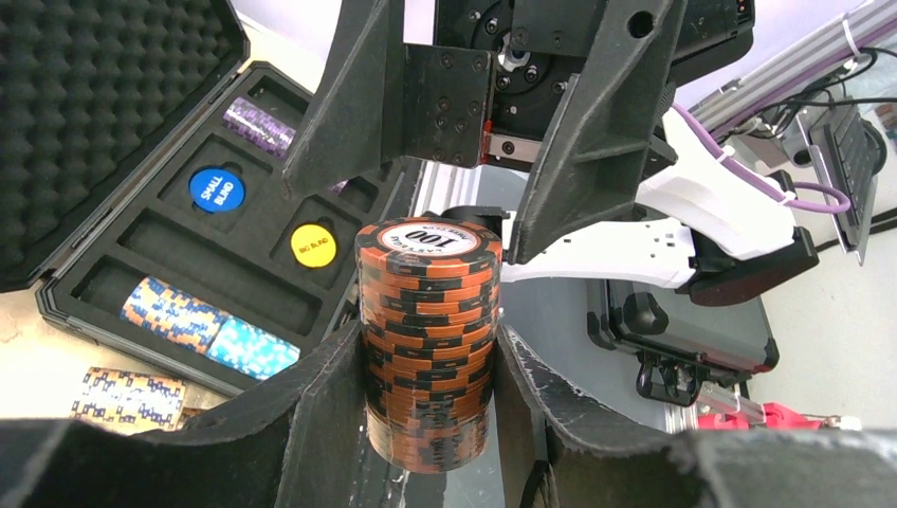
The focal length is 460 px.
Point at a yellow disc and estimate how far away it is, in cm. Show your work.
Position in the image: (312, 242)
Endpoints: (291, 246), (336, 246)
Size in the image = 336 - 291 = 45 px
Real size ~ 4.7 cm
Distance = focal length * real size / size in the image = 460 * 4.7 / 45 = 48.0 cm
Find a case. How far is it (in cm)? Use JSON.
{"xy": [696, 344], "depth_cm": 66.9}
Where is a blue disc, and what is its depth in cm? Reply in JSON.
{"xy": [216, 185], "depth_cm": 44.8}
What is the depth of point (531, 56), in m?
0.188
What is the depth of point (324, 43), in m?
0.630
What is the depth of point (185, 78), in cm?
44.8
